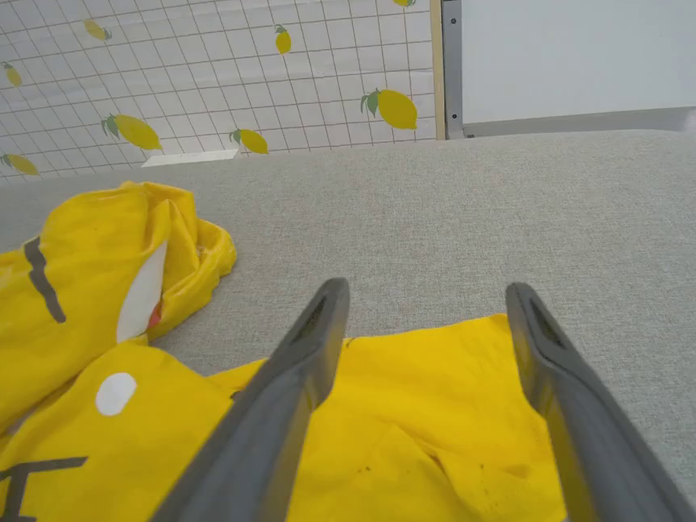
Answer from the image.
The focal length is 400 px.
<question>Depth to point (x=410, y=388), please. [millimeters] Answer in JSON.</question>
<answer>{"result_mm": 185}</answer>
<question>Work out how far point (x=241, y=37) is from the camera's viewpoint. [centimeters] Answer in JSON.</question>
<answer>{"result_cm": 77.9}</answer>
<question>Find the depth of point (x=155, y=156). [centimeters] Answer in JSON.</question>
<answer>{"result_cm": 98.4}</answer>
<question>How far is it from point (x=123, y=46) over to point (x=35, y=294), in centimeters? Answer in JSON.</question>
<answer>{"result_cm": 81.3}</answer>
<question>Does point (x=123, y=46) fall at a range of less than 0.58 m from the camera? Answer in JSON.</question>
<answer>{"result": false}</answer>
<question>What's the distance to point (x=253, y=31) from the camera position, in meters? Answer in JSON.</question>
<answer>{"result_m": 0.769}</answer>
